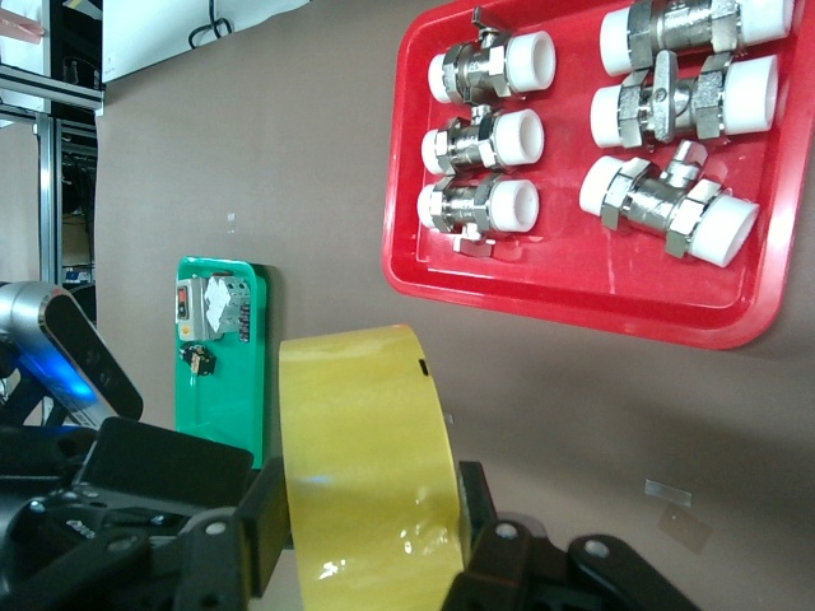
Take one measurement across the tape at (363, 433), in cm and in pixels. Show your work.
Real size ≈ 4.7 cm
Edge pixels: (286, 486), (454, 462)
Size in the image = sqrt((454 - 286)^2 + (486 - 462)^2) = 170 px
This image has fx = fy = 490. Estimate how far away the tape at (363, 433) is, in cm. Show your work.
Depth = focal length * real size / size in the image = 490 * 4.7 / 170 = 13.5 cm
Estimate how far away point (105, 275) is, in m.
1.185
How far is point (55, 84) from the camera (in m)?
1.077
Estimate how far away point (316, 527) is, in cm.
13.6
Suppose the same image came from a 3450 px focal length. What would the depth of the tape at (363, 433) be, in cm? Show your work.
Depth = focal length * real size / size in the image = 3450 * 4.7 / 170 = 95.4 cm
